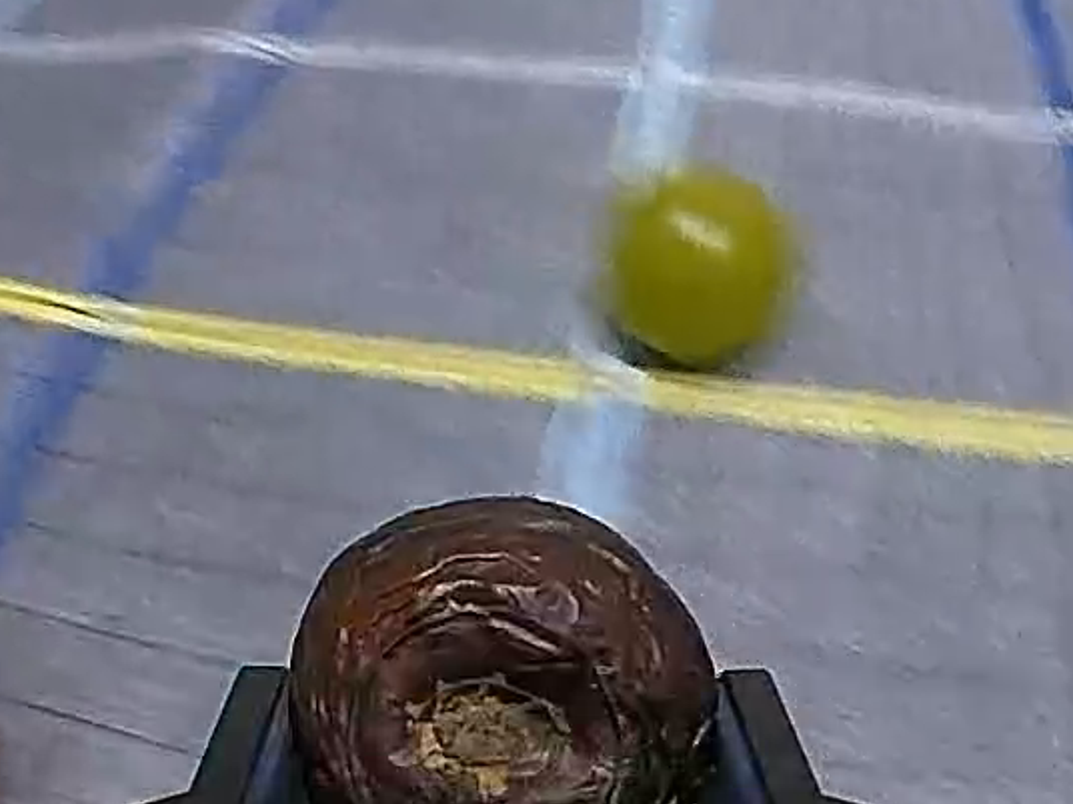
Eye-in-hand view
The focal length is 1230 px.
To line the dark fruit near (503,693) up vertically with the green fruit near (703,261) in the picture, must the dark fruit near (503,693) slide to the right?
yes
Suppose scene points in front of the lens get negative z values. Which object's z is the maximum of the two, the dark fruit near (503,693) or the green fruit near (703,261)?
the dark fruit
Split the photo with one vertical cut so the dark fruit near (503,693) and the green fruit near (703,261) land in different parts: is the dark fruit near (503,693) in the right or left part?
left
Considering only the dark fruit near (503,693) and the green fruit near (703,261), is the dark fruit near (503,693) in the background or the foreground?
the foreground
